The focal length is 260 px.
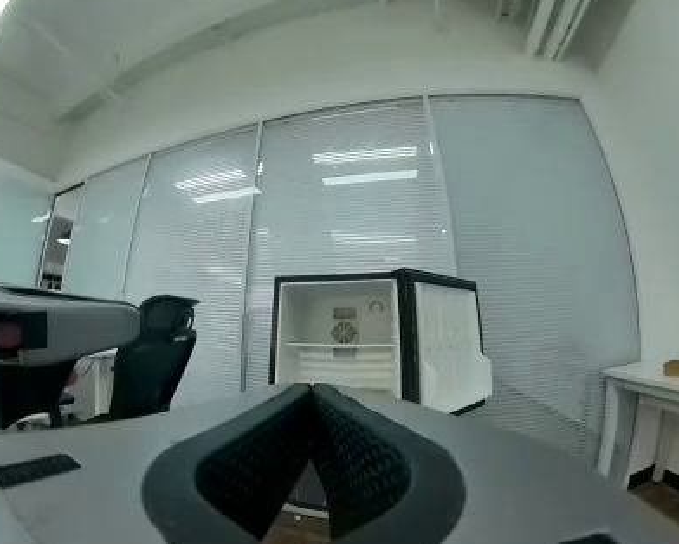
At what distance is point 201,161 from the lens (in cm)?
159.9

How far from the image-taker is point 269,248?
140.8 centimetres

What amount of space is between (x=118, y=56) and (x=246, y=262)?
236.3 cm

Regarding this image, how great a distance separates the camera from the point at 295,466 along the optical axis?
0.093m

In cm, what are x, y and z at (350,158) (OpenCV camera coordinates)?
(7.0, -61.9, 136.2)

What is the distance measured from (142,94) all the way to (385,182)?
259.2cm

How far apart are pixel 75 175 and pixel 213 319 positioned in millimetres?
2654

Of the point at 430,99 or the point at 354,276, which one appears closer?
the point at 354,276

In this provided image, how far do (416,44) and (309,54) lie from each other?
2.379ft

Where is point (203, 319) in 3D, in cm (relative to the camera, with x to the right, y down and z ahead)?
(-80.9, 29.4, 143.0)

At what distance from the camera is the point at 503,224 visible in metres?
1.165

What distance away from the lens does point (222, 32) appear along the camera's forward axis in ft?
4.972

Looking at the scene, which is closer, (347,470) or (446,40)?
(347,470)

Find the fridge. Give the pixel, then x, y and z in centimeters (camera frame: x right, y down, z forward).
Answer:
(359,335), at (7.8, 24.2, 99.4)

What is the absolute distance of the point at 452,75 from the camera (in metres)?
1.274

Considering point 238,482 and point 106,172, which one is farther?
point 106,172

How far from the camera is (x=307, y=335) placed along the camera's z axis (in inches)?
40.47

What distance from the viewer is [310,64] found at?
1.461m
